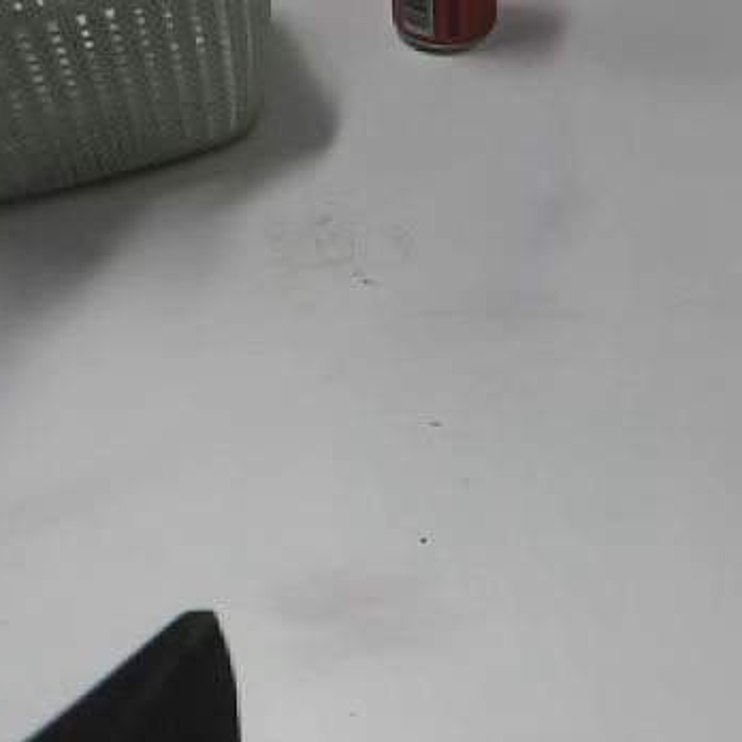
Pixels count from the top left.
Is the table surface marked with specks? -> Yes, a few small dark specks.
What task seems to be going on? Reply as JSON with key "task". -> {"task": "possibly picking up the can and placing it in the basket"}
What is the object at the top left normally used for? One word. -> Storage
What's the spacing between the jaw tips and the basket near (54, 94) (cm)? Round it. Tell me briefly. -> About 39 cm straight-line.
